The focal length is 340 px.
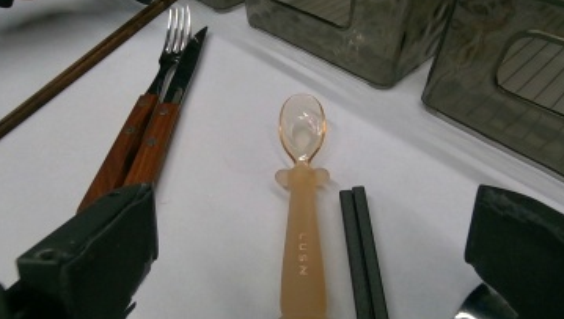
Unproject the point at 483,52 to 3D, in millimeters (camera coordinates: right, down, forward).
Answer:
(99, -53, 171)

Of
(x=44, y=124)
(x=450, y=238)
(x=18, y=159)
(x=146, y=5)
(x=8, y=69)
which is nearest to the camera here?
(x=450, y=238)

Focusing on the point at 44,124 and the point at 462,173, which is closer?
the point at 462,173

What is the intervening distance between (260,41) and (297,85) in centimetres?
7.0

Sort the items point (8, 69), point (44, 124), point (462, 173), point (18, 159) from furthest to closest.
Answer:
point (8, 69)
point (44, 124)
point (18, 159)
point (462, 173)

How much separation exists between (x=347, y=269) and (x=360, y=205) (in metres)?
0.031

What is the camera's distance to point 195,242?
6.32 inches

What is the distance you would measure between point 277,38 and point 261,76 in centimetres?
5.3

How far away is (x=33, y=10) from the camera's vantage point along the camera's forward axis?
359 mm

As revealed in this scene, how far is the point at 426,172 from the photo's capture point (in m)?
0.182

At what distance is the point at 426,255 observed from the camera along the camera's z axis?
0.494 ft

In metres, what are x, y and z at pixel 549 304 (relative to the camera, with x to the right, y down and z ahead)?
(0.053, 0.029, 0.068)

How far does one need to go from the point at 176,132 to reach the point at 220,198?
63 mm

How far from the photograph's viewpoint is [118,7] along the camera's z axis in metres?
0.349

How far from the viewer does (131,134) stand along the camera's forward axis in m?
0.200

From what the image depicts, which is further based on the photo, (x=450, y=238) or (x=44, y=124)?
(x=44, y=124)

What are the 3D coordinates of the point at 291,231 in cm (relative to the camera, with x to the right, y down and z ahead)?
(0.4, 3.1, 14.7)

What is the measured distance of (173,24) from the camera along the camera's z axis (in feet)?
1.030

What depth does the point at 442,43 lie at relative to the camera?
0.606ft

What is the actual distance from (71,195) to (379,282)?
0.166 m

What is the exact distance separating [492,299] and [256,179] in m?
0.118

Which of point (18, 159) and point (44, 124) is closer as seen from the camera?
point (18, 159)

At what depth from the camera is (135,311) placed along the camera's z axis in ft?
0.459
